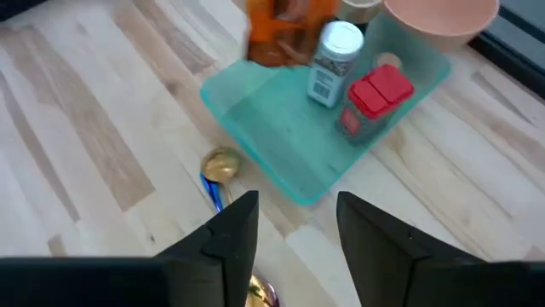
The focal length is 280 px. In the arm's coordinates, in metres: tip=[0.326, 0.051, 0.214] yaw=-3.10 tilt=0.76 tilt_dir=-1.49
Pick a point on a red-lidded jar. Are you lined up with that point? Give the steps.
Red-lidded jar: at (374, 94)
Where the gripper would land, going straight down: (289, 249)
Offset right in the image ≈ 0.091 m
Offset up in the image ≈ 0.151 m
Image right, in the arm's axes = (cos(yaw), sin(yaw)) = (cos(-3.10), sin(-3.10)) = (-0.999, -0.042)
Image up, in the arm's axes = (-sin(yaw), cos(yaw)) = (0.042, -0.999)
Move = offset right × image right + offset up × image up = 0.091 × (-0.999, -0.042) + 0.151 × (0.042, -0.999) = (-0.085, -0.155) m
Target = tip + move = (0.326, 0.051) + (-0.085, -0.155) = (0.241, -0.104) m
Length of the move = √((-0.085)² + (-0.155)²) = 0.177 m
Lined up (within 0.02 m)? 0.177 ≥ 0.02, so no
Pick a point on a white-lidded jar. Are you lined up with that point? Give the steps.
White-lidded jar: at (331, 51)
Where the gripper would land, going straight down: (289, 249)
Offset right in the image ≈ 0.045 m
Offset up in the image ≈ 0.187 m
Image right, in the arm's axes = (cos(yaw), sin(yaw)) = (cos(-3.10), sin(-3.10)) = (-0.999, -0.042)
Image up, in the arm's axes = (-sin(yaw), cos(yaw)) = (0.042, -0.999)
Move = offset right × image right + offset up × image up = 0.045 × (-0.999, -0.042) + 0.187 × (0.042, -0.999) = (-0.037, -0.189) m
Target = tip + move = (0.326, 0.051) + (-0.037, -0.189) = (0.289, -0.138) m
Length of the move = √((-0.037)² + (-0.189)²) = 0.193 m
Lined up (within 0.02 m)? 0.193 ≥ 0.02, so no
